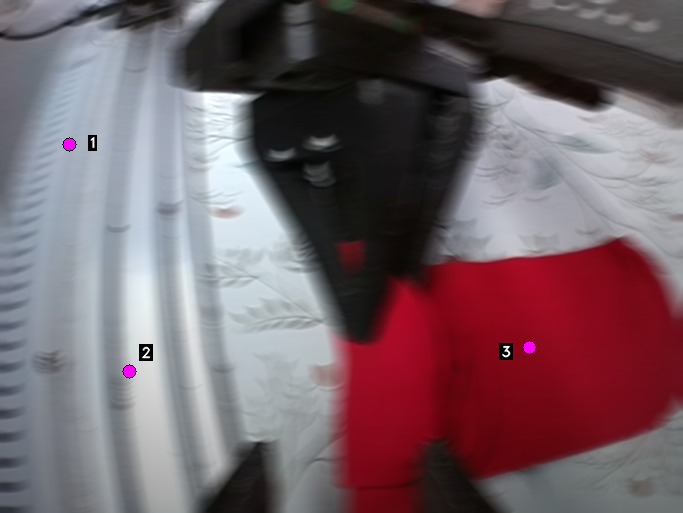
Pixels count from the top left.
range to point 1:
0.211 m
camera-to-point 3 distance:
0.137 m
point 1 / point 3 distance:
0.277 m
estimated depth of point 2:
0.143 m
